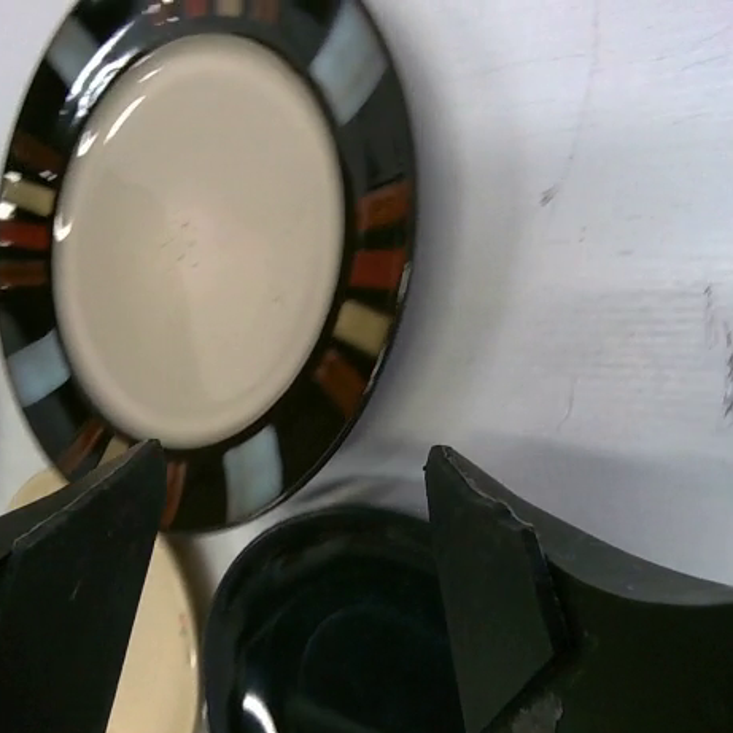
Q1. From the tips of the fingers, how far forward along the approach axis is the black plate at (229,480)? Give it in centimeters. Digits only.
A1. 3.4

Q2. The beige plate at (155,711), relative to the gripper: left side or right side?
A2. left

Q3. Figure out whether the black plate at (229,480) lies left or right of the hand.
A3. left

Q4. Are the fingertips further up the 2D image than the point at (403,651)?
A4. yes

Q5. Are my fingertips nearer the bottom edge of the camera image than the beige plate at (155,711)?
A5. no

